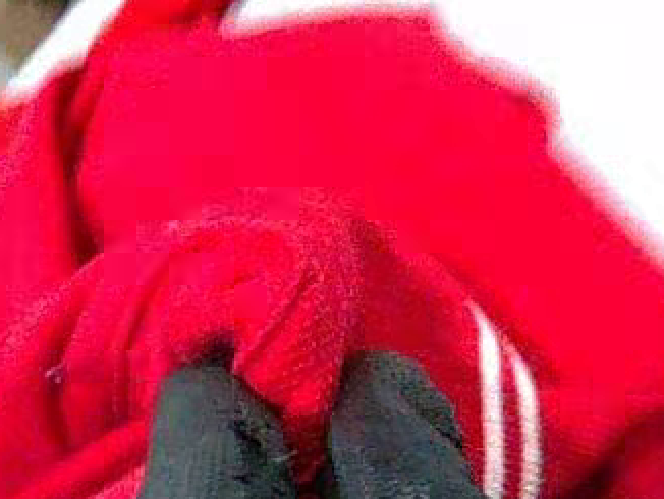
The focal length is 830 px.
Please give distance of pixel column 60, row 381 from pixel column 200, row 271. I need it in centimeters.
3.7 centimeters
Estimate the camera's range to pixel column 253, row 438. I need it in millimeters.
73 millimeters
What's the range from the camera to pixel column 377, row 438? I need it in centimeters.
7.2 centimeters
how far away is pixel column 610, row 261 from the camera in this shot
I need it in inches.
6.9 inches
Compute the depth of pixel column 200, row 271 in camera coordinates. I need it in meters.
0.095 meters
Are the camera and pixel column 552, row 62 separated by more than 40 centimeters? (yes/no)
No
